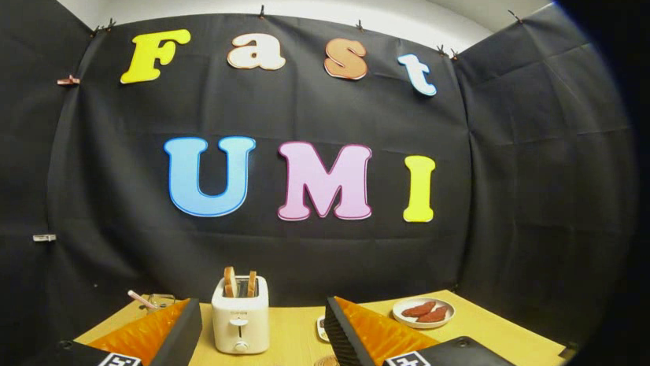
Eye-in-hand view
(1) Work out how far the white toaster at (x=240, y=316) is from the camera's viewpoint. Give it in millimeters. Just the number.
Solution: 421
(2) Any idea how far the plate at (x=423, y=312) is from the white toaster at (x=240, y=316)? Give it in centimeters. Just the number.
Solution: 55.2
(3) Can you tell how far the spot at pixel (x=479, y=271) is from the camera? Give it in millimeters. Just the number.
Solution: 1051
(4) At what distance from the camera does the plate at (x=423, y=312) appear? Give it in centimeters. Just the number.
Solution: 65.7
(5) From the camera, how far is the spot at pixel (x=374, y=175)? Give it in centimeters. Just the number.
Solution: 96.9
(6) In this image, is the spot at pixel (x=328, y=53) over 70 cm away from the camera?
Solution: Yes.
